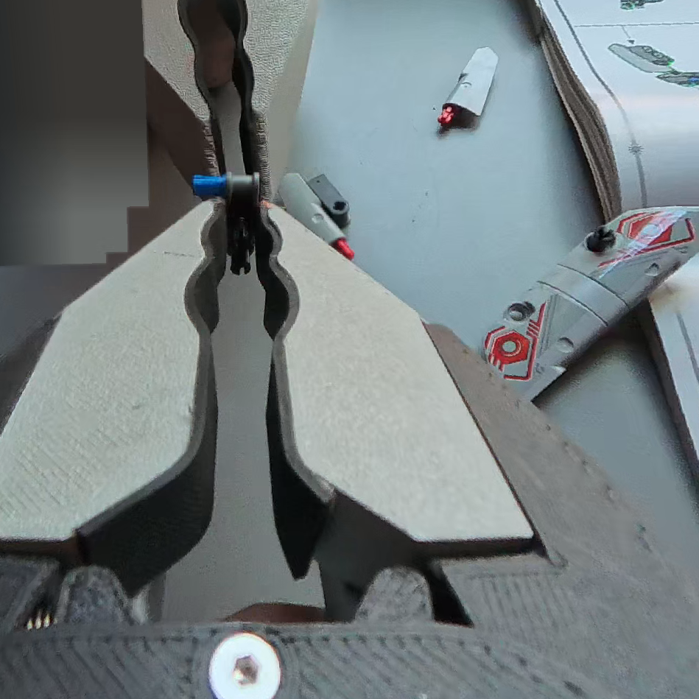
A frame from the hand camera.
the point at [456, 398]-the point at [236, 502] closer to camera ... the point at [456, 398]
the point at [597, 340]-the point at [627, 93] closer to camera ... the point at [597, 340]
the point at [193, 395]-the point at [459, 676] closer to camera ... the point at [459, 676]
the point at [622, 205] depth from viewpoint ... 0.202 m
